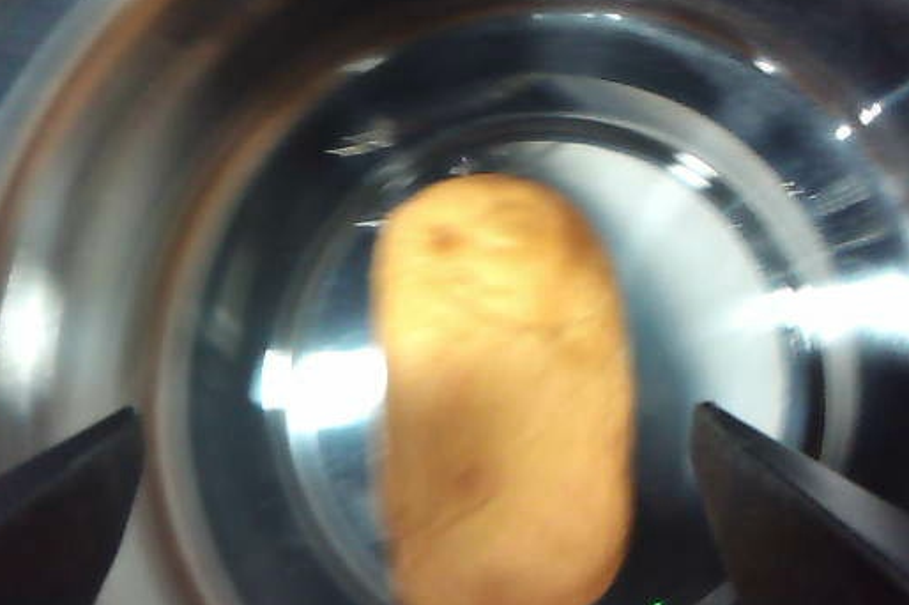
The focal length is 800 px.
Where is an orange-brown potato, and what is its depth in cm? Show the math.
Pixel: (499, 400)
Edges: (380, 414), (635, 408)
Apparent size = √((635 − 380)² + (414 − 408)²) = 255 px
Real size ≈ 4.7 cm
Distance from the camera = focal length × real size / apparent size = 800 × 4.7 / 255 = 14.7 cm
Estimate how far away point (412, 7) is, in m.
0.178
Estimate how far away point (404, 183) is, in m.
0.210
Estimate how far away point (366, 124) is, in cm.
19.9
